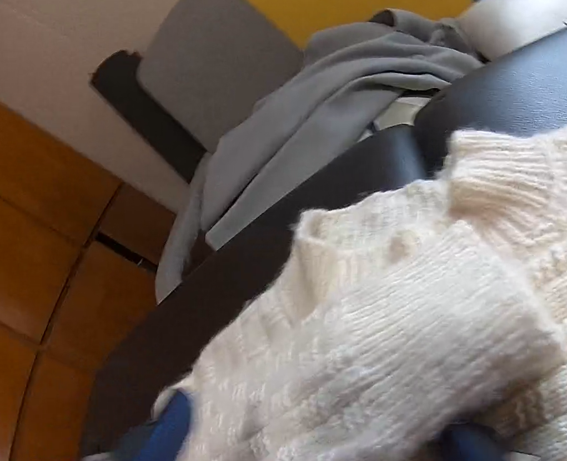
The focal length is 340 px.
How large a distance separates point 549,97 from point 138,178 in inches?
56.47

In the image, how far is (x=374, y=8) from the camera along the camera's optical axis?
0.56 meters

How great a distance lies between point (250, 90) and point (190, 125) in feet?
0.74

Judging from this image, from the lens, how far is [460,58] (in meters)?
0.47

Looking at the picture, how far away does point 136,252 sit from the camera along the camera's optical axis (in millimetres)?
1213

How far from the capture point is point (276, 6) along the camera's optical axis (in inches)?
24.55

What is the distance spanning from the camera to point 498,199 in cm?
12.7

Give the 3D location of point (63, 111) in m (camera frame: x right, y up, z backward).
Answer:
(-0.870, 0.511, -1.080)

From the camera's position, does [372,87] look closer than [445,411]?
No

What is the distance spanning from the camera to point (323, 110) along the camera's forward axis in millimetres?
520

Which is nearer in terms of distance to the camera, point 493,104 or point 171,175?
point 493,104

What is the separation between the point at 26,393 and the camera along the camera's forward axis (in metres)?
0.68

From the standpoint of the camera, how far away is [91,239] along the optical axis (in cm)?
110.4

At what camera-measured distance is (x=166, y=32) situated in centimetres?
74.5

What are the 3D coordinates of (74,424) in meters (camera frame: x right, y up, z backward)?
(-0.632, -0.523, -0.725)

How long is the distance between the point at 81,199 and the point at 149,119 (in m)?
0.46

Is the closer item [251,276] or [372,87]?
[251,276]

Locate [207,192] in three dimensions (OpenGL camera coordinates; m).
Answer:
(-0.167, 0.086, -0.730)

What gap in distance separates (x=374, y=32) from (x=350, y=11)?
3.82 inches

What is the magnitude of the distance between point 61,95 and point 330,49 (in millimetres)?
1057

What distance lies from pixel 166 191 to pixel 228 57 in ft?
2.59

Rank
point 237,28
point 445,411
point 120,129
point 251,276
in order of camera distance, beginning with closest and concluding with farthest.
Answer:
point 445,411, point 251,276, point 237,28, point 120,129

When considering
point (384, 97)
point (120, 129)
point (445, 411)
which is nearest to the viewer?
point (445, 411)
